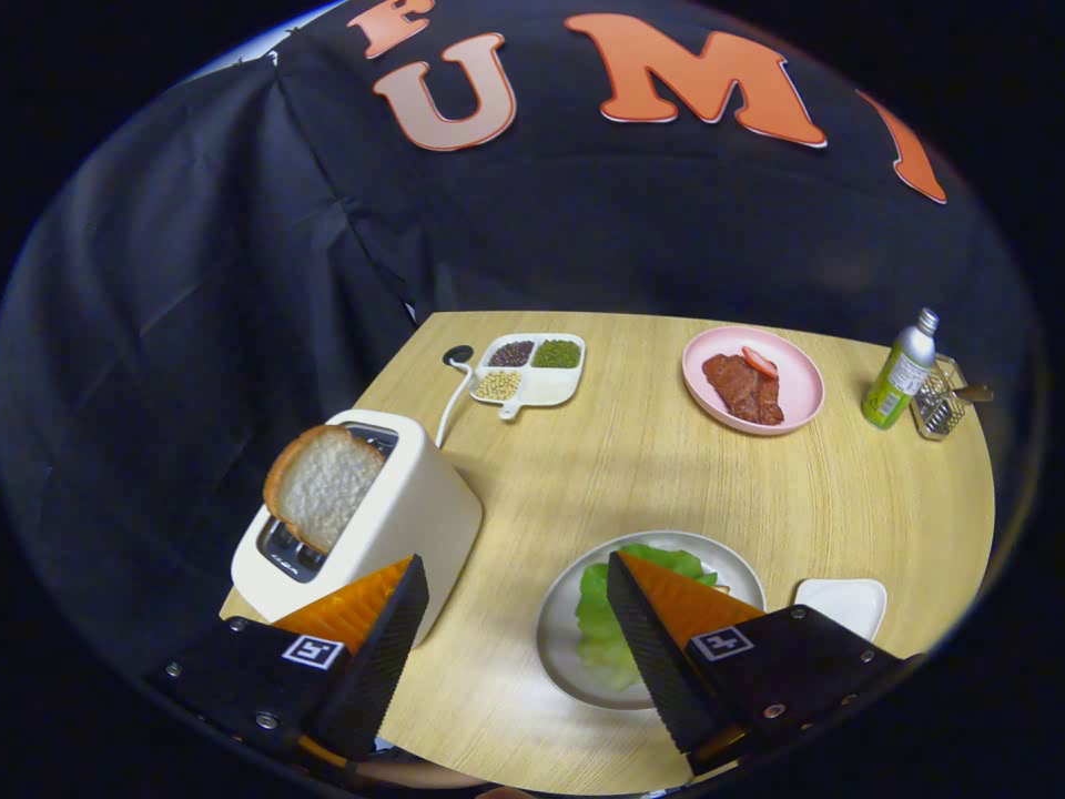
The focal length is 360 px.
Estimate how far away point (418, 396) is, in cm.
59.0
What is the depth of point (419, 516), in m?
0.27
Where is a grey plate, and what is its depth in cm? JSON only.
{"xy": [556, 628], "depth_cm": 26.9}
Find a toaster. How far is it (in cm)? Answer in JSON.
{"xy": [418, 512], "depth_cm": 26.7}
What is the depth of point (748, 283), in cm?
51.9
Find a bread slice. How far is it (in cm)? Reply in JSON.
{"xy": [324, 469], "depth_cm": 22.9}
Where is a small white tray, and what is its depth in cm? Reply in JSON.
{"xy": [546, 384], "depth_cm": 51.0}
